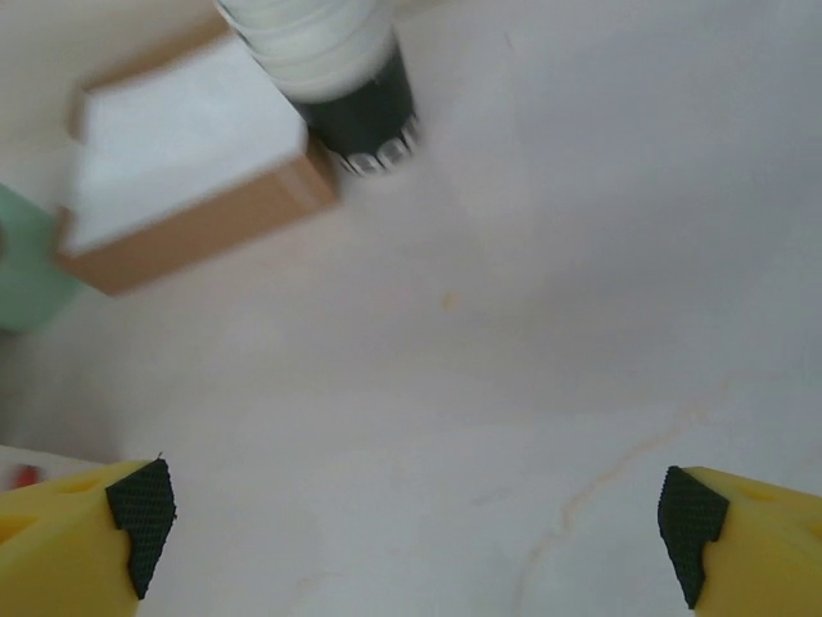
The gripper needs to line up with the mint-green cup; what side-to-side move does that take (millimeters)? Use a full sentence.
To line the gripper up with the mint-green cup, it needs to move 296 mm to the left.
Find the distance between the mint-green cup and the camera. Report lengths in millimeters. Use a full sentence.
The estimated depth of the mint-green cup from the camera is 391 mm.
